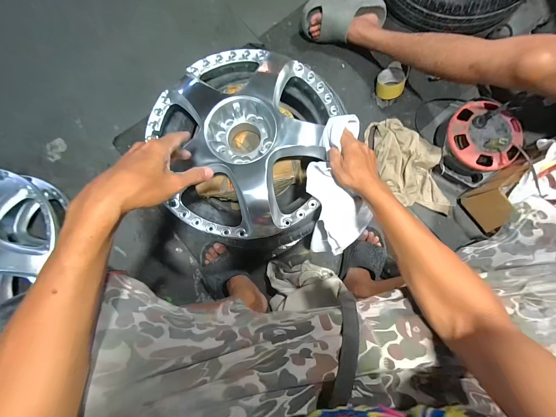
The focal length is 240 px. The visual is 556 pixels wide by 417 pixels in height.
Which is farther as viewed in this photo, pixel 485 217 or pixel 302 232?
pixel 485 217

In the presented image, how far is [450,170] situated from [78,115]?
118.9 centimetres

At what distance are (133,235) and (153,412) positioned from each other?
1.961 ft

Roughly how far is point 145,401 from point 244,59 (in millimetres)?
648

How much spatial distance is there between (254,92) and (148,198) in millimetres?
352

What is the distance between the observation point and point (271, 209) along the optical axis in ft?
1.576

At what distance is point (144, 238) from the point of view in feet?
2.435

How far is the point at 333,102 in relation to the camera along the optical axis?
53.7cm

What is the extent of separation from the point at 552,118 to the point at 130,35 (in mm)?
1758

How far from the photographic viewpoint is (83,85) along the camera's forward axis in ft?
2.562

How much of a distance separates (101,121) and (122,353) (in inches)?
32.25

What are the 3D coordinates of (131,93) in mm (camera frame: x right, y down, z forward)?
(-517, -403, 840)

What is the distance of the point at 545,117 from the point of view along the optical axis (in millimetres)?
1097

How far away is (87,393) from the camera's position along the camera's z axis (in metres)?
0.222

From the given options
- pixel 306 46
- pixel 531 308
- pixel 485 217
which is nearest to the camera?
pixel 531 308

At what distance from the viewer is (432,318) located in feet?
1.032

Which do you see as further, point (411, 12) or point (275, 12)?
point (275, 12)

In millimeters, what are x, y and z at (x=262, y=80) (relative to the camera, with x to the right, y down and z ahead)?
(-34, -275, 514)

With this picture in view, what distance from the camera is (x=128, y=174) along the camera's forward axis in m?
0.250

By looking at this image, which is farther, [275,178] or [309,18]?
[309,18]

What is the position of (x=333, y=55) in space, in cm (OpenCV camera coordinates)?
(18.7, -51.3, 80.0)

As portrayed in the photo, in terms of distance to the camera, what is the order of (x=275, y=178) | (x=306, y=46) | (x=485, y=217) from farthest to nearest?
(x=306, y=46) > (x=485, y=217) > (x=275, y=178)

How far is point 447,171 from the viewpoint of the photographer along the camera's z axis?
72.5cm
